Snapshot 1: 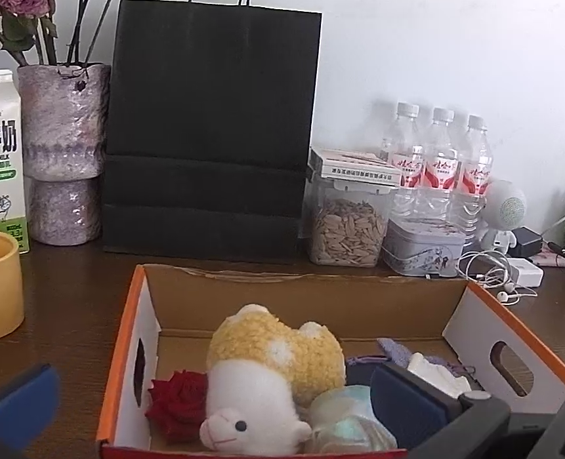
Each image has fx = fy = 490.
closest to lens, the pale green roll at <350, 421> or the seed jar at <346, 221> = pale green roll
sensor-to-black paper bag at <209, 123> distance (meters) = 0.59
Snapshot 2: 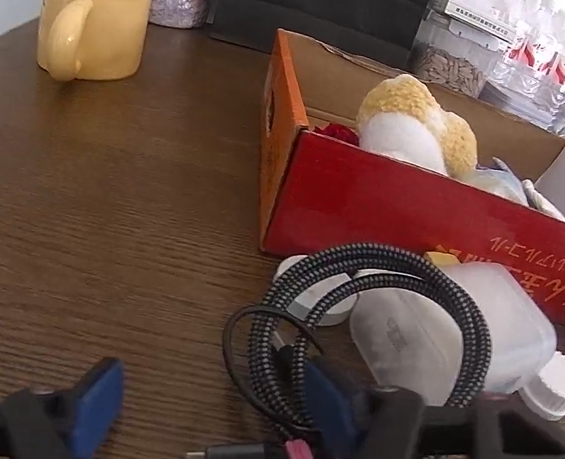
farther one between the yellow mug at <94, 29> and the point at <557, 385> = yellow mug at <94, 29>
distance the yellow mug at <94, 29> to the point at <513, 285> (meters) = 0.34
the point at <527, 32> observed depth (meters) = 0.65
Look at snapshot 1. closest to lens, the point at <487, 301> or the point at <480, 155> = point at <487, 301>
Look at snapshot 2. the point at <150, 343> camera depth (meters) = 0.19
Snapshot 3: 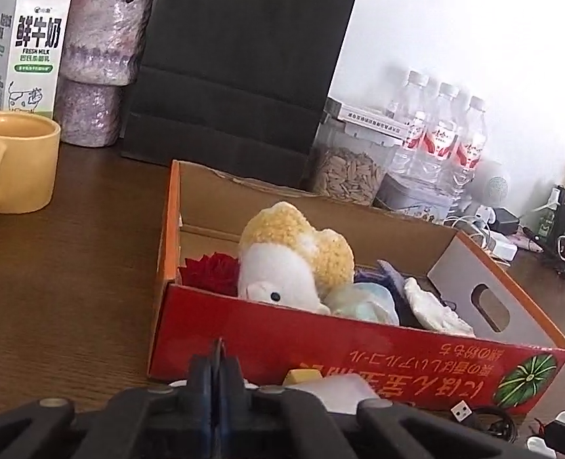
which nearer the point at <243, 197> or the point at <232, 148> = point at <243, 197>
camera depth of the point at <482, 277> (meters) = 0.48
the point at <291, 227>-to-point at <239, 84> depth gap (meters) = 0.27
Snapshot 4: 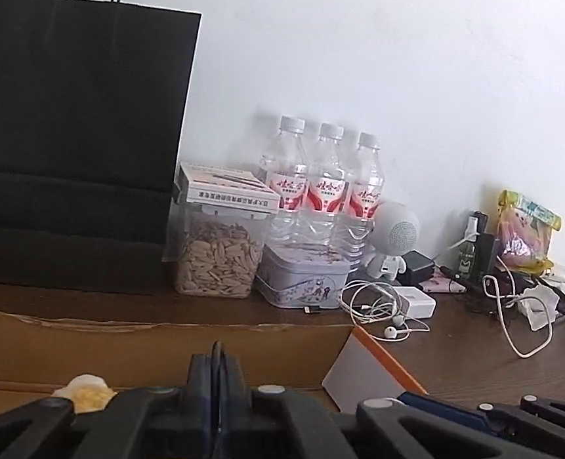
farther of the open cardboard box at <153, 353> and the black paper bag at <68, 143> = black paper bag
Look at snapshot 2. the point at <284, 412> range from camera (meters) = 0.16
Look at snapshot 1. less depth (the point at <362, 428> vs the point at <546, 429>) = point at <546, 429>
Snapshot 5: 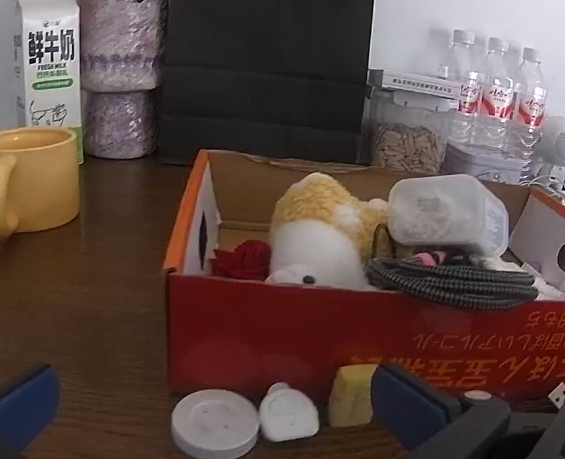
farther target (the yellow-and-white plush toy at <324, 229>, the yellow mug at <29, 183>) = yellow mug
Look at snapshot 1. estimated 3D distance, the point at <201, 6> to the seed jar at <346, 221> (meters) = 0.33
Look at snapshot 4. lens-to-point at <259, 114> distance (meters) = 0.67
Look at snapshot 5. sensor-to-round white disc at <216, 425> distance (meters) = 0.21
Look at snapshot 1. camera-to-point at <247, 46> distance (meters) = 0.57
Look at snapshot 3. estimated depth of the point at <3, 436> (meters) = 0.07
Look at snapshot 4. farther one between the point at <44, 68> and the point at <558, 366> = point at <558, 366>
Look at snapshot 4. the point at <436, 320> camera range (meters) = 0.68
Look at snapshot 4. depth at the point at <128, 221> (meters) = 0.53
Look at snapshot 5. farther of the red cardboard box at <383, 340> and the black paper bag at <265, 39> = black paper bag
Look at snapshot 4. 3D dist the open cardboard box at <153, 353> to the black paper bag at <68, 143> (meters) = 0.26
